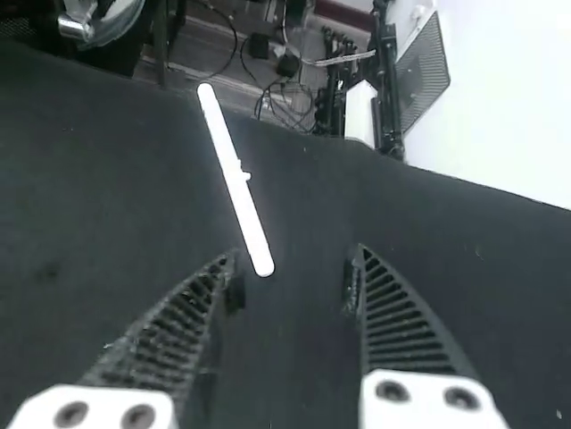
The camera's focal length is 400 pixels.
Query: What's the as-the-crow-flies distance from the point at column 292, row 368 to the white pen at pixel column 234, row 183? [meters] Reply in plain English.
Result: The direct distance between the point at column 292, row 368 and the white pen at pixel column 234, row 183 works out to 0.113m.
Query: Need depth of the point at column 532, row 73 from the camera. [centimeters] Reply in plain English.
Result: The point at column 532, row 73 lies at roughly 70.6cm from the camera.
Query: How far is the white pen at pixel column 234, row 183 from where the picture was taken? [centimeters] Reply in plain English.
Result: The depth of the white pen at pixel column 234, row 183 is 25.4cm.
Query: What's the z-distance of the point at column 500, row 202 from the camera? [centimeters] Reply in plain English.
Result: The camera is separated from the point at column 500, row 202 by 30.5cm.
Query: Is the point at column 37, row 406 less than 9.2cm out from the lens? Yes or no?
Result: Yes.
